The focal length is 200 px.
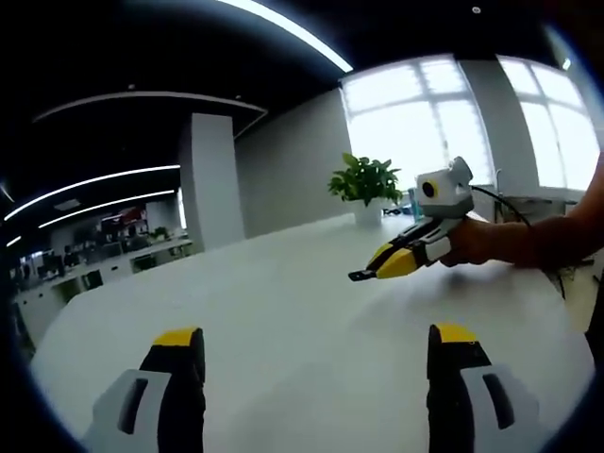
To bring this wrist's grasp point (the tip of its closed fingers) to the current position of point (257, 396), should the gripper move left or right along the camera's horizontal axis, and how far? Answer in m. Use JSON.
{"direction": "left", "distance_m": 0.041}

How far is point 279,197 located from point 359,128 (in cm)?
163.6

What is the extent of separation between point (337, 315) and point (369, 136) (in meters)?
2.532

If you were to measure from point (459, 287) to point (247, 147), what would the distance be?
12.796 ft

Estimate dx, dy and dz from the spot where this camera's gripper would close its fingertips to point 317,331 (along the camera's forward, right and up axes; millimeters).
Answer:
(82, 10, -53)

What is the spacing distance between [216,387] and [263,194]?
3.451m

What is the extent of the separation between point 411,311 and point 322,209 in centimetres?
261.4

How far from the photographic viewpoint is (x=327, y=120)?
2407 millimetres

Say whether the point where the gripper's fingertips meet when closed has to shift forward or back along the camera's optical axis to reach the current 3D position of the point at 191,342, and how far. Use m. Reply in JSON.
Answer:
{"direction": "back", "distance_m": 0.049}

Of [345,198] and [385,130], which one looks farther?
[385,130]

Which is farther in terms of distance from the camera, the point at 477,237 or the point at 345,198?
the point at 345,198

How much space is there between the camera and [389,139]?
2.089 meters

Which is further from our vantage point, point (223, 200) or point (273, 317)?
point (223, 200)

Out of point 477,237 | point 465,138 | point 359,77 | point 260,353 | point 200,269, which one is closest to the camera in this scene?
point 260,353

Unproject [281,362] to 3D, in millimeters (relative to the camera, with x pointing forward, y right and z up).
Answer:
(161, -28, -117)

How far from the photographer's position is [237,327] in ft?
0.751

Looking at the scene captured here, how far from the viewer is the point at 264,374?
146 mm

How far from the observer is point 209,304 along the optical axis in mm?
304

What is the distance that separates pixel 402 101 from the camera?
182.9 cm

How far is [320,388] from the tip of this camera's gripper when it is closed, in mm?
68

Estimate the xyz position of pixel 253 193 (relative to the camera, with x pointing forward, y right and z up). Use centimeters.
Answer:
(353.9, -107.2, 82.8)

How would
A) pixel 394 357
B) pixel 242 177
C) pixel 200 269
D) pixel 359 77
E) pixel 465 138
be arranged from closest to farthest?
pixel 394 357, pixel 200 269, pixel 465 138, pixel 359 77, pixel 242 177

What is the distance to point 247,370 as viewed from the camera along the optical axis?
15.2cm

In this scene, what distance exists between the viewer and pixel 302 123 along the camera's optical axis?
2.625m

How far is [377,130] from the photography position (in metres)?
2.149

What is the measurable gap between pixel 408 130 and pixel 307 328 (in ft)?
8.123

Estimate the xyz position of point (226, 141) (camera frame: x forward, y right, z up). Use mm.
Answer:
(2514, -1244, 1439)
